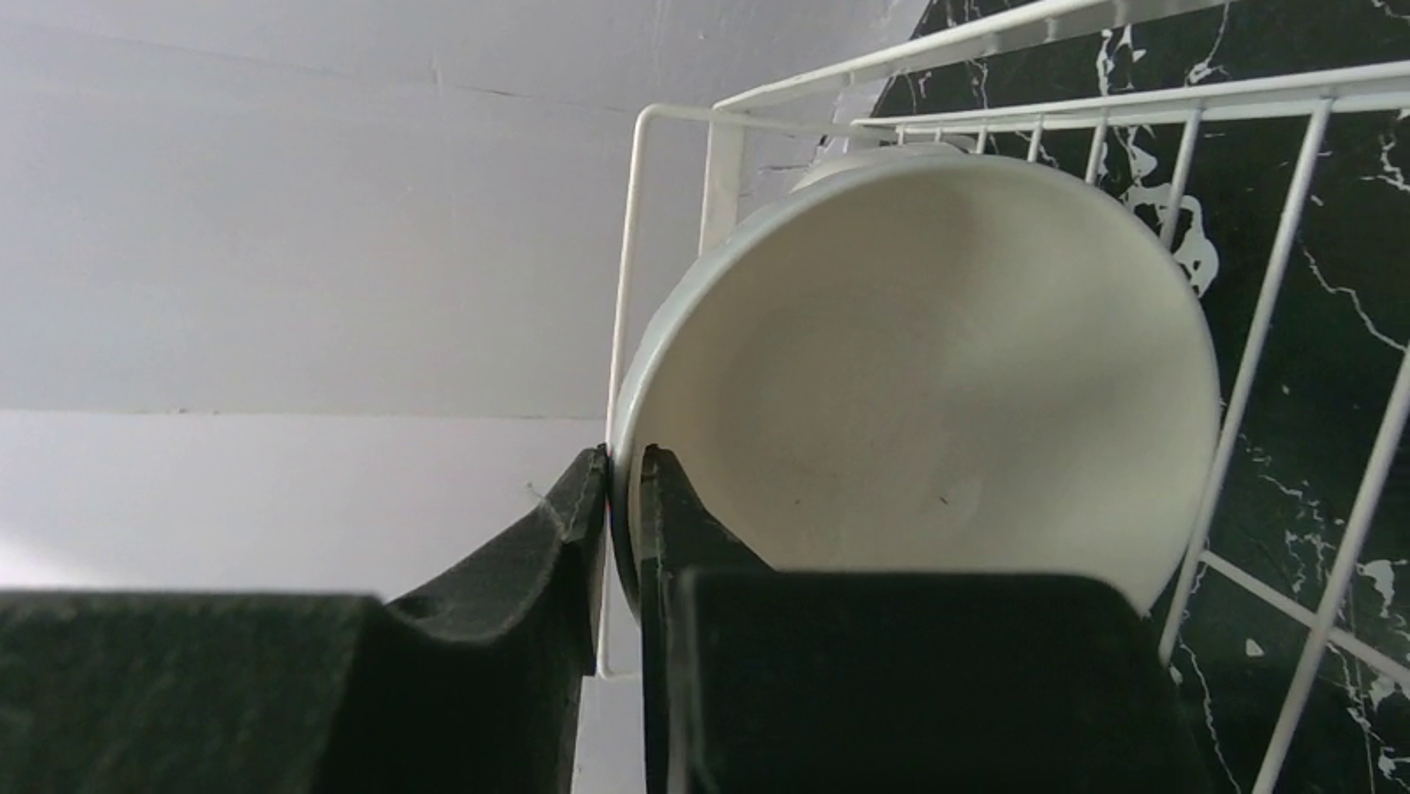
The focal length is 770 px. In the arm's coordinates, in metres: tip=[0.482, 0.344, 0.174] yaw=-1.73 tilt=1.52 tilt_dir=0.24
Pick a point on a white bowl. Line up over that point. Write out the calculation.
White bowl: at (919, 381)
Where the gripper would land: (1173, 477)
Offset right in the picture ≈ -0.014 m
Offset up in the picture ≈ 0.025 m
Picture right, in the arm's axes = (cos(yaw), sin(yaw)) = (cos(-1.73), sin(-1.73)) = (-0.159, -0.987)
Picture up, in the arm's axes = (-sin(yaw), cos(yaw)) = (0.987, -0.159)
Move = offset right · picture right + offset up · picture up = -0.014 · (-0.159, -0.987) + 0.025 · (0.987, -0.159) = (0.027, 0.010) m
Target = tip + move = (0.482, 0.344) + (0.027, 0.010) = (0.509, 0.354) m
Length of the move = √(0.027² + 0.010²) = 0.029 m
Already lined up (within 0.02 m)? 0.029 ≥ 0.02, so no
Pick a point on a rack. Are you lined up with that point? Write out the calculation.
Rack: at (1194, 106)
Where the gripper would land: (1173, 477)
Offset right in the picture ≈ -0.003 m
Offset up in the picture ≈ 0.103 m
Picture right, in the arm's axes = (cos(yaw), sin(yaw)) = (cos(-1.73), sin(-1.73)) = (-0.159, -0.987)
Picture up, in the arm's axes = (-sin(yaw), cos(yaw)) = (0.987, -0.159)
Move = offset right · picture right + offset up · picture up = -0.003 · (-0.159, -0.987) + 0.103 · (0.987, -0.159) = (0.102, -0.013) m
Target = tip + move = (0.482, 0.344) + (0.102, -0.013) = (0.584, 0.331) m
Length of the move = √(0.102² + (-0.013)²) = 0.103 m
Lined up (within 0.02 m)? 0.103 ≥ 0.02, so no
